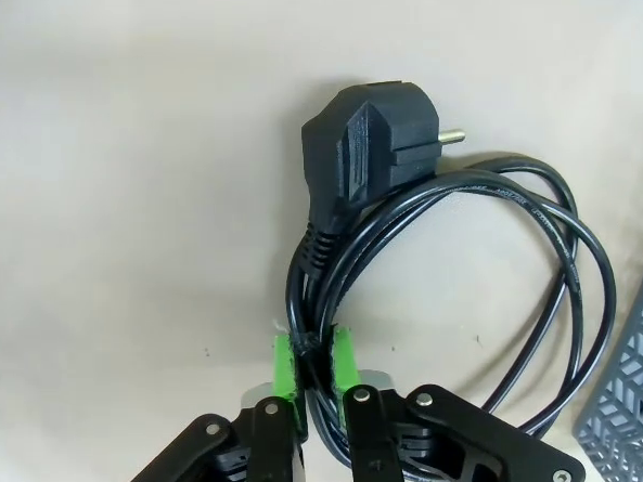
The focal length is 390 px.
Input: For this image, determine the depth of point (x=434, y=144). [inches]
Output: 5.1 in
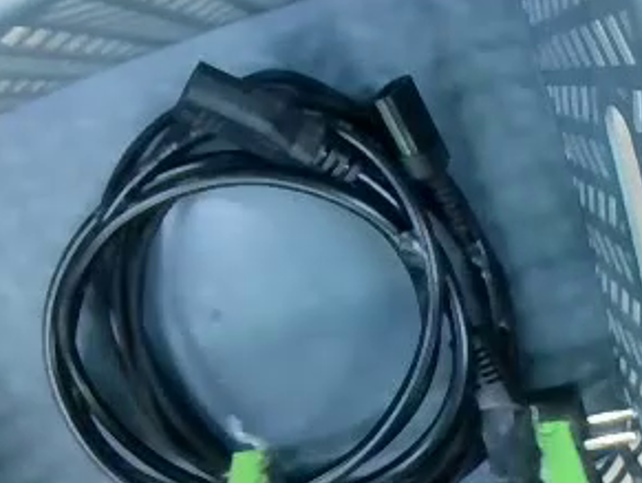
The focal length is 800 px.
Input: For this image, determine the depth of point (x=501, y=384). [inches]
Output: 10.5 in
